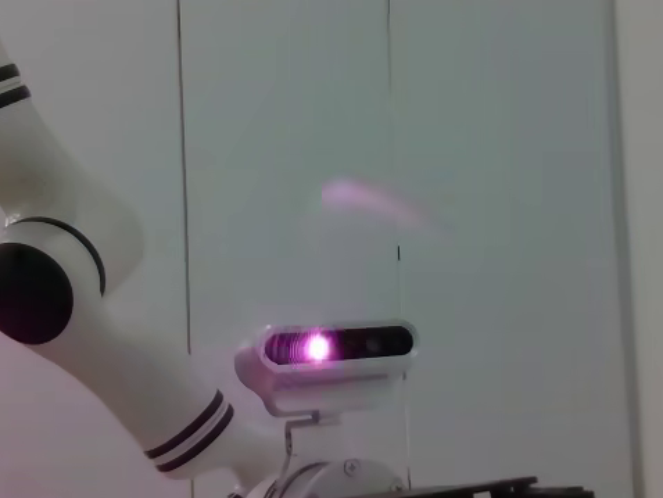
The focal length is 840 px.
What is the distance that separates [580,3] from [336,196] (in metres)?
0.461

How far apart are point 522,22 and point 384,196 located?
32.9 cm

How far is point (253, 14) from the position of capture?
50.13 inches

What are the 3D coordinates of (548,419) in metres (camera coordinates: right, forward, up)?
(0.319, 1.224, -0.251)

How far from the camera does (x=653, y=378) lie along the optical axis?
1165mm

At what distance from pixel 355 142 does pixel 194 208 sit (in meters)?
0.262

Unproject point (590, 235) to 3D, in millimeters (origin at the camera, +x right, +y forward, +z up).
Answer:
(382, 1224, 20)

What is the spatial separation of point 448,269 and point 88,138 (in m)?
0.578

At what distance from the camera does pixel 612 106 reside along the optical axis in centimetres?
122.5

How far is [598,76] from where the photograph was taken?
1225 millimetres

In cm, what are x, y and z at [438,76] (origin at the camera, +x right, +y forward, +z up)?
(16.1, 124.8, 25.8)

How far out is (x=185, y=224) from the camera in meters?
1.278

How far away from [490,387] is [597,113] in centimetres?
43.6

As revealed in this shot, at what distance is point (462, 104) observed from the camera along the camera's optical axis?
4.084 ft

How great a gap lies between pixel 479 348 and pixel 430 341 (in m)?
0.072

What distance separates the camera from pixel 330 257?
1259 mm

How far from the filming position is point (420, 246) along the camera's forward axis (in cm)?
124.7

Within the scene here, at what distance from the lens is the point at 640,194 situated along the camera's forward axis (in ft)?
3.813
